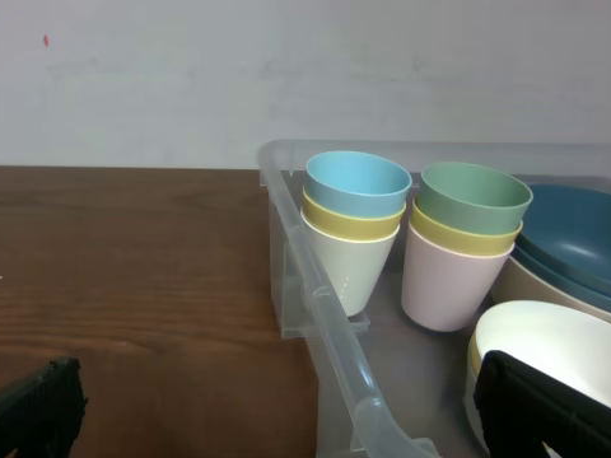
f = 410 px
Say the depth of pixel (x=401, y=139). 62.7 cm
I'm trying to figure out if pixel (x=572, y=227) or pixel (x=122, y=159) is closer to the camera. Which? pixel (x=572, y=227)
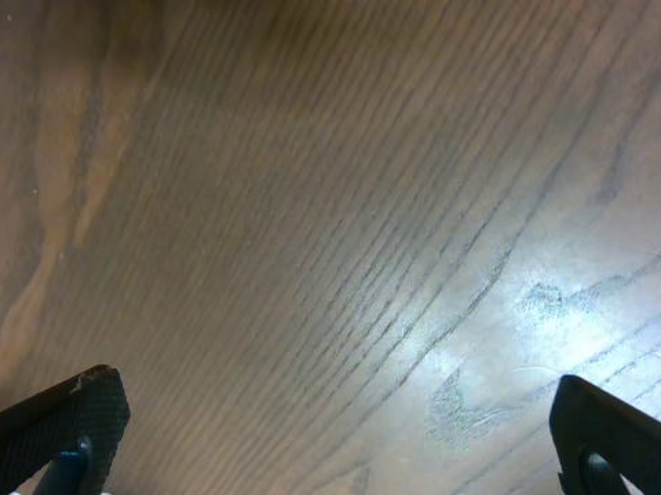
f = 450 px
Say the depth of pixel (x=117, y=332). 22.1 cm
I'm trying to figure out if pixel (x=618, y=208) or pixel (x=339, y=436) is closer to the camera. Which? pixel (x=618, y=208)
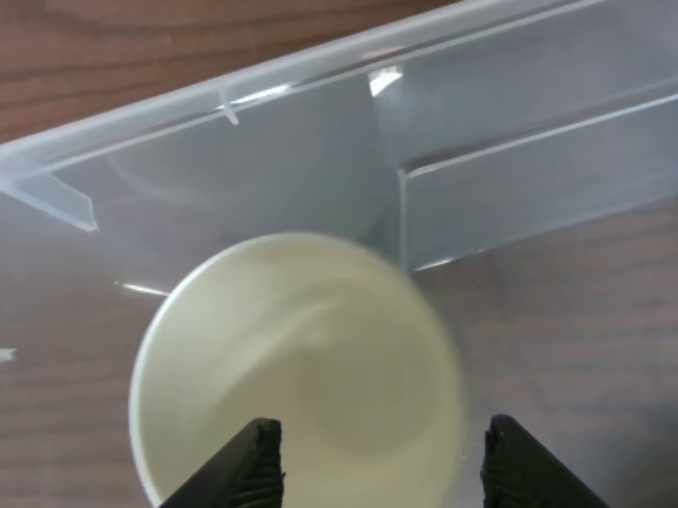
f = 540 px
Say the depth of pixel (x=599, y=452). 19.0 cm
I'm trying to figure out if pixel (x=549, y=188) or pixel (x=388, y=123) is closer to the camera. Which? pixel (x=388, y=123)
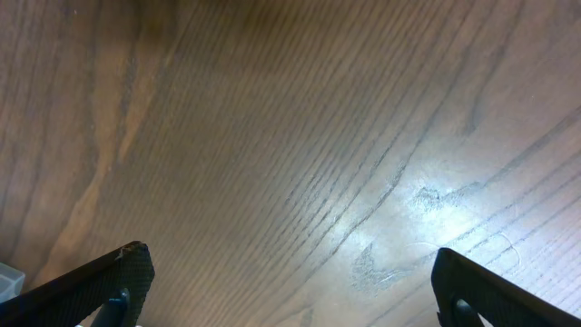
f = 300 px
Say the depth of pixel (x=258, y=20). 16.8 cm
I'm trying to figure out if pixel (x=152, y=227) or pixel (x=457, y=62) is closer to the camera. Which? pixel (x=457, y=62)
